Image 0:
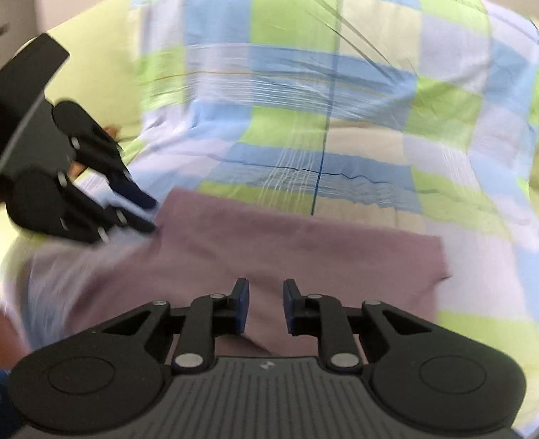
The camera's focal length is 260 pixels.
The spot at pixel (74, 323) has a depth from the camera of 9 in.
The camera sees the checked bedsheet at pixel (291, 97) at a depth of 20 in.
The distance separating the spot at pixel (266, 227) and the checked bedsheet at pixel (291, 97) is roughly 13 in.
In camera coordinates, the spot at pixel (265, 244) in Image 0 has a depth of 13 in.
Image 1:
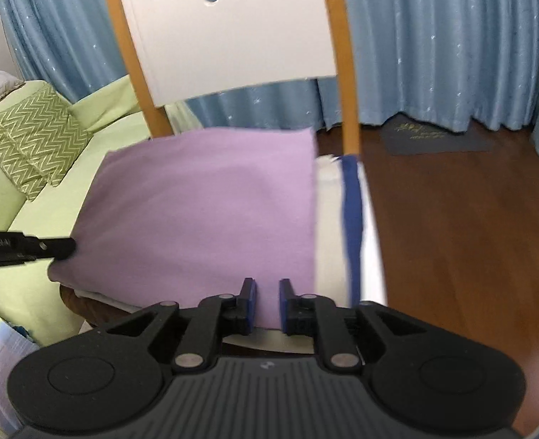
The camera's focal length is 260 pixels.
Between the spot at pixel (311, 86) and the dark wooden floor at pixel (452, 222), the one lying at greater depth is the spot at pixel (311, 86).
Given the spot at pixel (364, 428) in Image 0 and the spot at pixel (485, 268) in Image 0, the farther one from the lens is the spot at pixel (485, 268) in Image 0.
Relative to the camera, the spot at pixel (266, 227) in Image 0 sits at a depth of 14 in.
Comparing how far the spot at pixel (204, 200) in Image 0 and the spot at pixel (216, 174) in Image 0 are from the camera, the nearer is the spot at pixel (204, 200) in Image 0.
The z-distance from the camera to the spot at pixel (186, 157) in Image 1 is 10 in.
